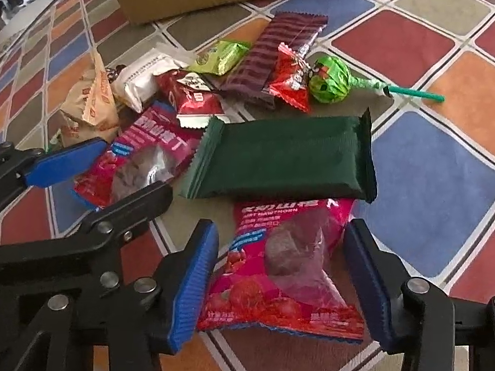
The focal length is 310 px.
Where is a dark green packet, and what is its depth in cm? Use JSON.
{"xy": [308, 158], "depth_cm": 14.2}
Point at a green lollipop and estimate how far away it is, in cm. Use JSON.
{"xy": [330, 83], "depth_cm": 15.6}
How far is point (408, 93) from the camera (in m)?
0.16
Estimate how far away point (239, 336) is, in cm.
10.3
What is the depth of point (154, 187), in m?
0.14
